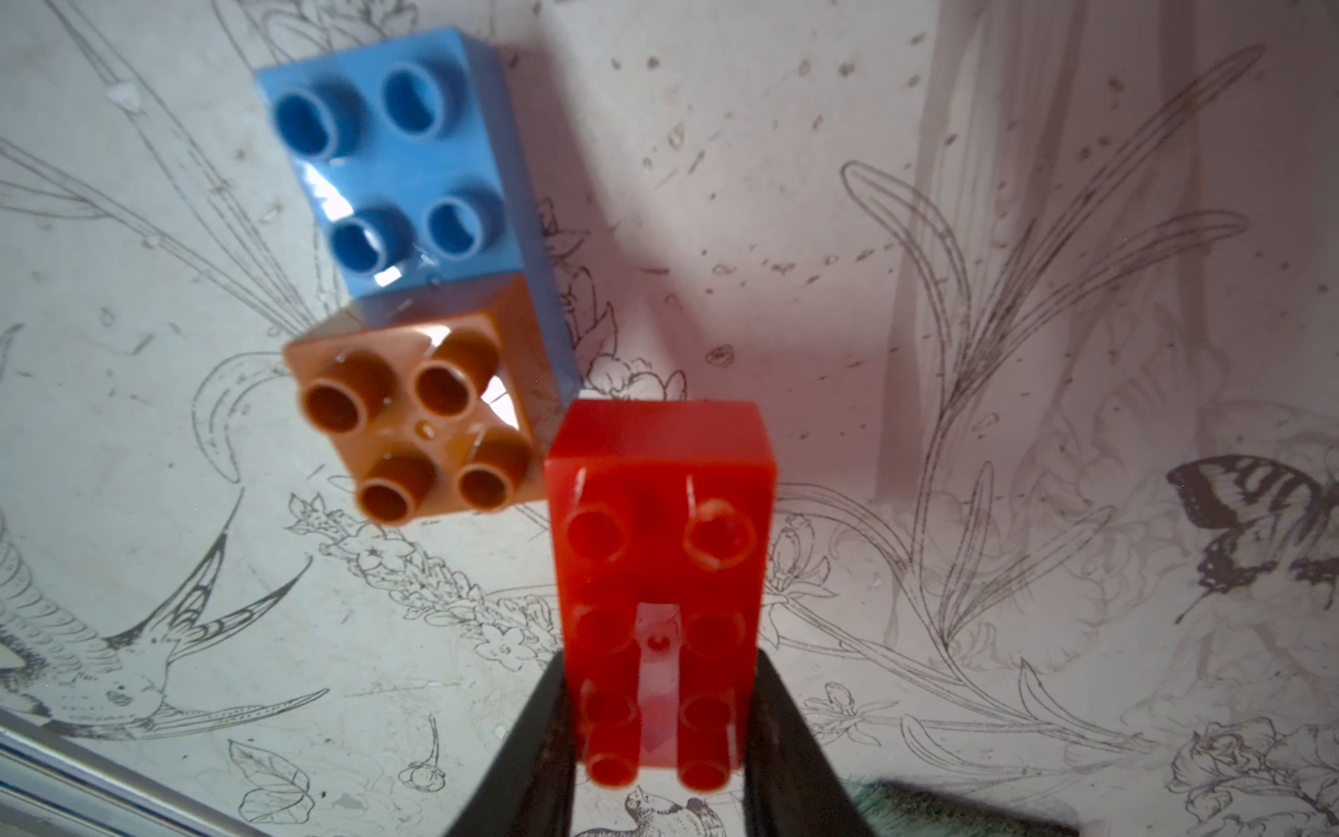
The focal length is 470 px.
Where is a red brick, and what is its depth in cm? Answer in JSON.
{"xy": [656, 507], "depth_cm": 6.5}
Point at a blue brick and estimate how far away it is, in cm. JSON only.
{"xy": [390, 158], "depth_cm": 7.2}
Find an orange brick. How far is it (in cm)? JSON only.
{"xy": [419, 419], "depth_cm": 7.0}
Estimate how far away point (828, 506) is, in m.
0.13
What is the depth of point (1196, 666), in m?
0.16
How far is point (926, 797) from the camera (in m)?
0.20
